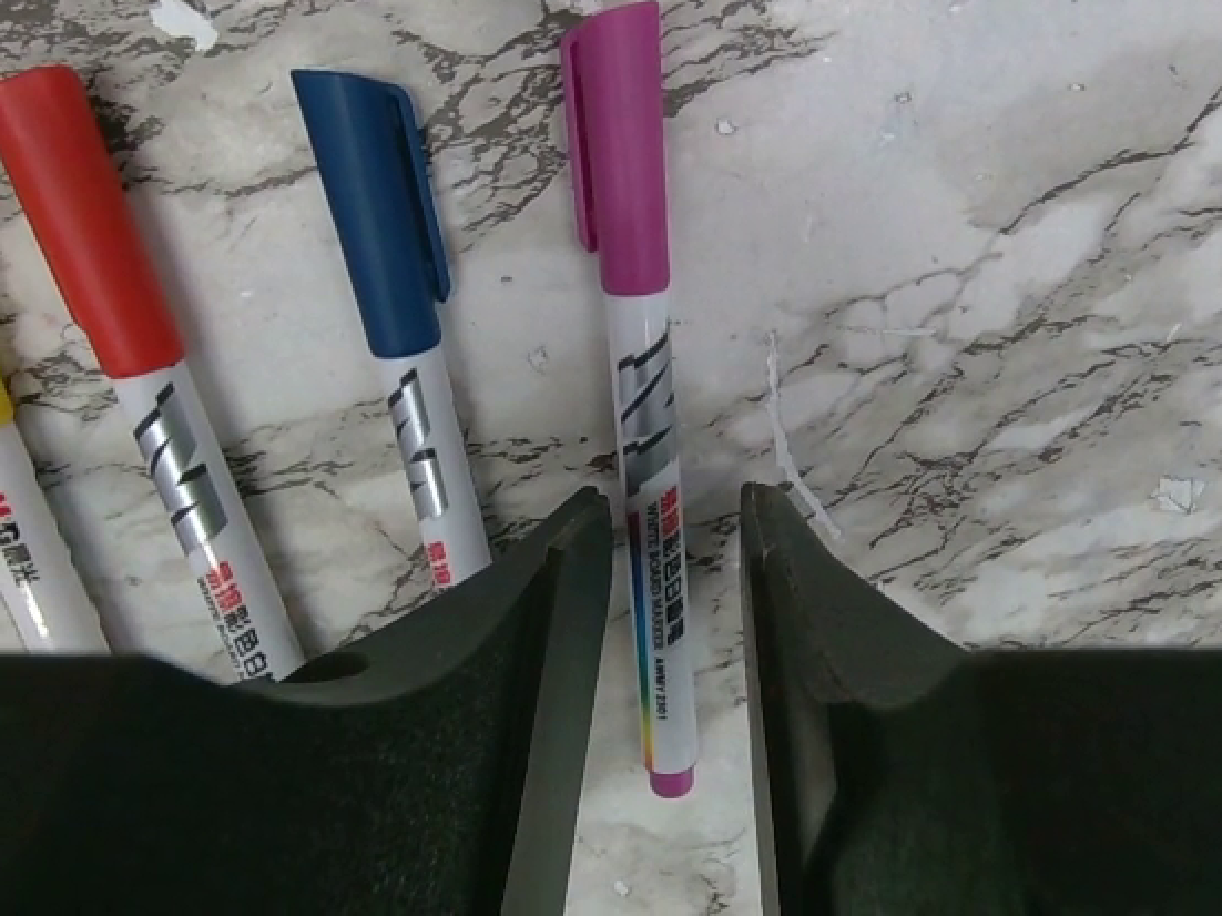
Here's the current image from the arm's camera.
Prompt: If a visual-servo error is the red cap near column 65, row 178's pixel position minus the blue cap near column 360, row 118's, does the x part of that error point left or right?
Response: left

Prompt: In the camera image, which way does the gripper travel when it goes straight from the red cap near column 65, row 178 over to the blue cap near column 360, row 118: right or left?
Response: right

